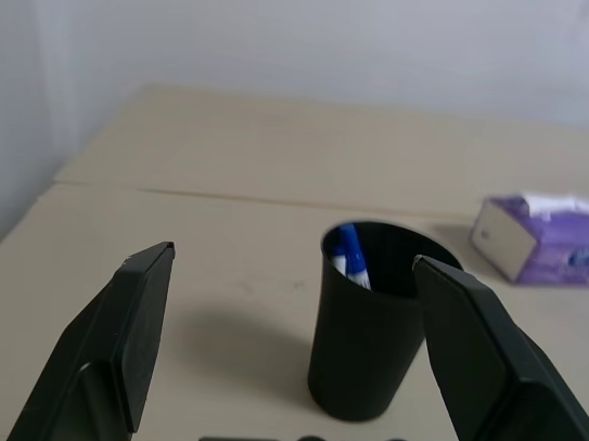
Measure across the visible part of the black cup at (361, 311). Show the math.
True span ≈ 13.5 cm
Opposite edges: (315, 401), (404, 229)
Span in the image = √((404 - 315)² + (401 - 229)²) = 194 px
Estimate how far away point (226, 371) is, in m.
0.327
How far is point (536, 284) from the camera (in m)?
0.456
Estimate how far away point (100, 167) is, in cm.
60.7
